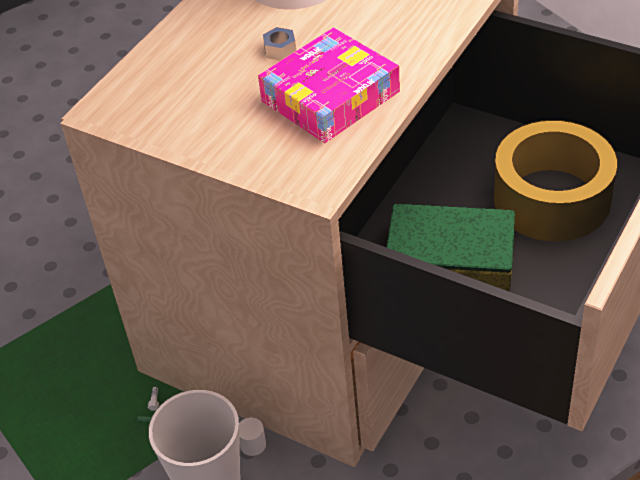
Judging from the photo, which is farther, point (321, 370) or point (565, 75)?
point (565, 75)

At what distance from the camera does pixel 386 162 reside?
3.448 ft

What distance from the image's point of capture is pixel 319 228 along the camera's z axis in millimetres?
856

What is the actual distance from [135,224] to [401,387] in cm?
29.7

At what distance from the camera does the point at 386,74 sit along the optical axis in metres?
0.907

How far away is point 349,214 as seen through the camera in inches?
39.88

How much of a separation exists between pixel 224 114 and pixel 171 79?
0.220 ft

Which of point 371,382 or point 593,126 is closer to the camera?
point 371,382

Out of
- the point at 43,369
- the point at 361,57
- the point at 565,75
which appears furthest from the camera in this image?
the point at 43,369

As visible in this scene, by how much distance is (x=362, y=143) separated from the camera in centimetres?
89.5

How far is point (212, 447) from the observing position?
107.4cm

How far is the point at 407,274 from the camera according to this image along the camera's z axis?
871 mm

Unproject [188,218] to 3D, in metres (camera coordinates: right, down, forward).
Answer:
(-0.106, -0.017, 0.937)

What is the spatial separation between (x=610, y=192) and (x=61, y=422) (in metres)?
0.566

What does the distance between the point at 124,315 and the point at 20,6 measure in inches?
27.39

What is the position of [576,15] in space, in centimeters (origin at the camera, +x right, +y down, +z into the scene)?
(32.8, -28.7, 149.4)

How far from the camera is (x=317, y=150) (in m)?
0.894
